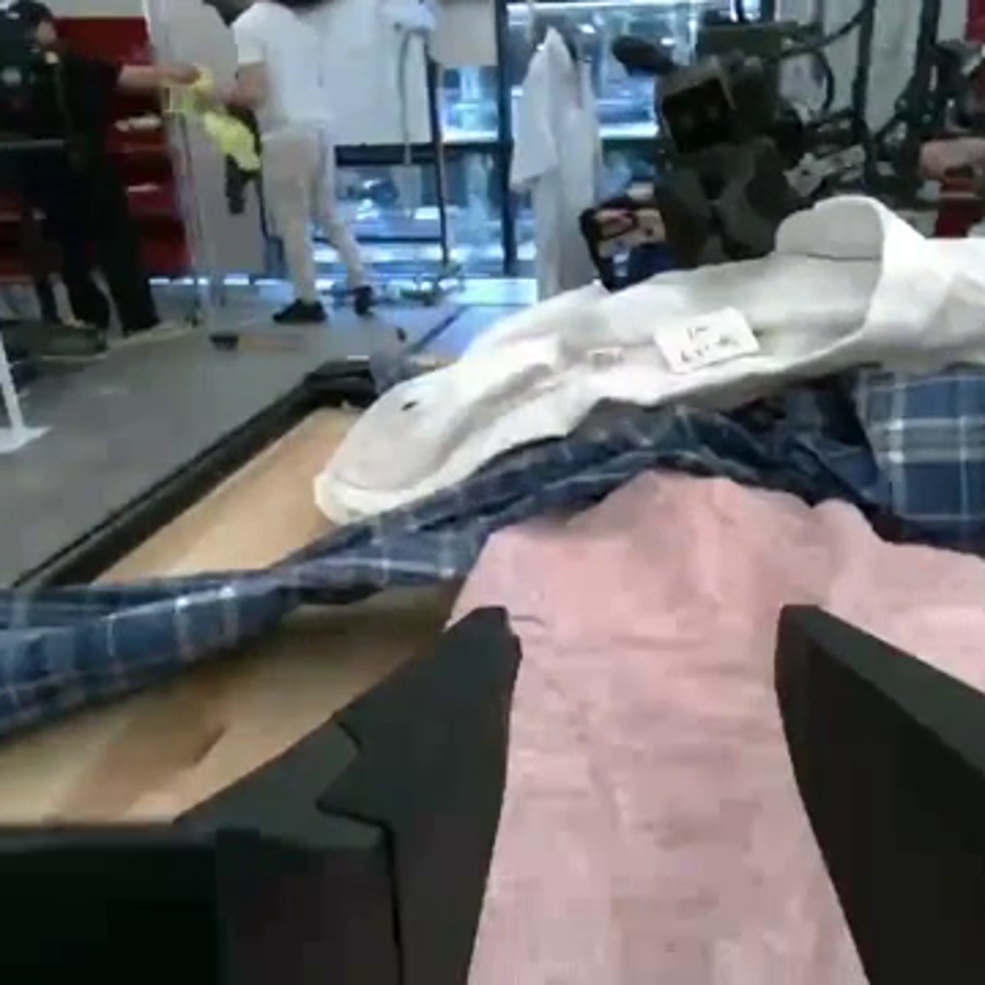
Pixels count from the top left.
Prompt: tcp to the label at pixel (710, 340) along the approach axis, how far
Use centimetres. Just the number.
Response: 43.2

Prompt: tcp to the cloth at pixel (824, 310) along the approach axis, how far
Use centimetres. Just the number.
Response: 41.3

Prompt: Compute the lateral displacement of the label at pixel (710, 340) from the center of the fingertips. Use centimetres. Just the number. Count left as positive.
Response: -7.0

Prompt: Please report the left/right offset of the cloth at pixel (824, 310) from the gripper. Use centimetres. Just the number. Use signs: + is left.
Response: -13.1

